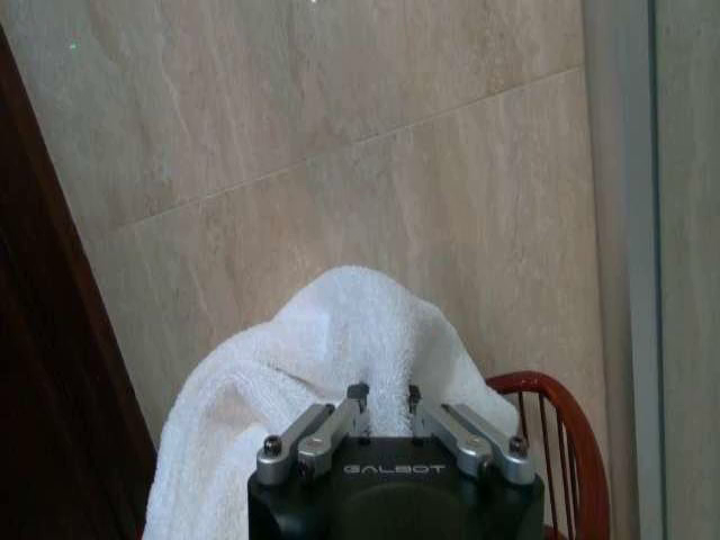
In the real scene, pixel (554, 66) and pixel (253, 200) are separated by 28.7 centimetres, point to point.
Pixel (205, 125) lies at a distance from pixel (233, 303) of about 13.2 centimetres.
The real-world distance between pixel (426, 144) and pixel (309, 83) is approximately 11.4 centimetres.
